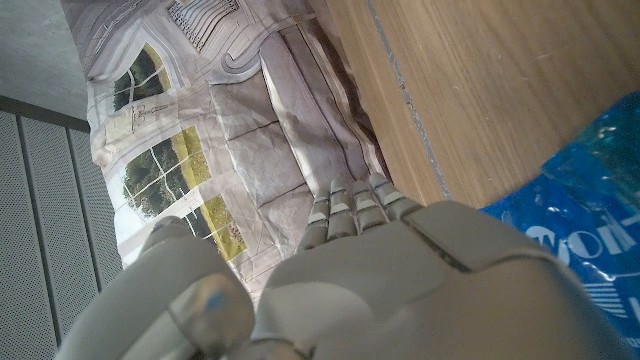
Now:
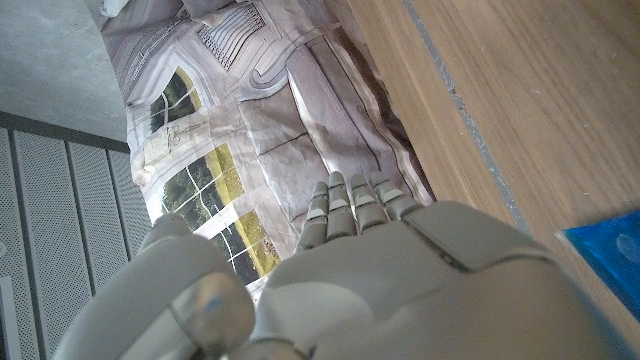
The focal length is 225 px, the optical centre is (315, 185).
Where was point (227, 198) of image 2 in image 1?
[193, 182]
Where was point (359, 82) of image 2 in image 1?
[330, 74]
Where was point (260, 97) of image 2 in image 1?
[232, 82]
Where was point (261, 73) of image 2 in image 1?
[234, 57]
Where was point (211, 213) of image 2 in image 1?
[176, 197]
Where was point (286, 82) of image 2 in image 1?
[259, 69]
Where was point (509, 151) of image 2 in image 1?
[442, 143]
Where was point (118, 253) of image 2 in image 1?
[78, 239]
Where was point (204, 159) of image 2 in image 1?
[170, 141]
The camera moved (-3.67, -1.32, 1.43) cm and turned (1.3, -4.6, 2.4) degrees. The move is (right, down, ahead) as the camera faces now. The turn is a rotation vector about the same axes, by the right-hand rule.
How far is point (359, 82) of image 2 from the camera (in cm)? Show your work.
Match in image 1: (330, 74)
Lens distortion: small, but non-square pixels can throw off triangulation
Depth by eye ≈ 57.2 cm
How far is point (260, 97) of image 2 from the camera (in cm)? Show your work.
Match in image 1: (232, 82)
Lens distortion: small, but non-square pixels can throw off triangulation
Depth by eye ≈ 65.3 cm
